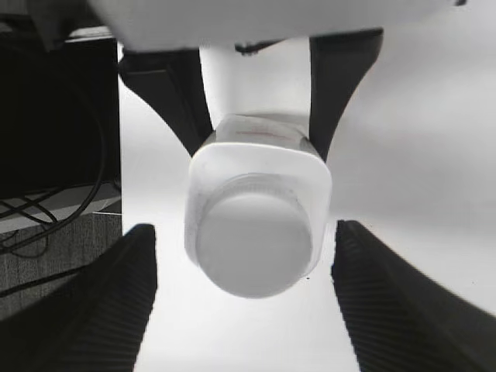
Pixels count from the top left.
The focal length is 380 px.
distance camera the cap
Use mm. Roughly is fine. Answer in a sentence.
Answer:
It's 123 mm away.
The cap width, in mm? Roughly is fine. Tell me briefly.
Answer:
About 37 mm across.
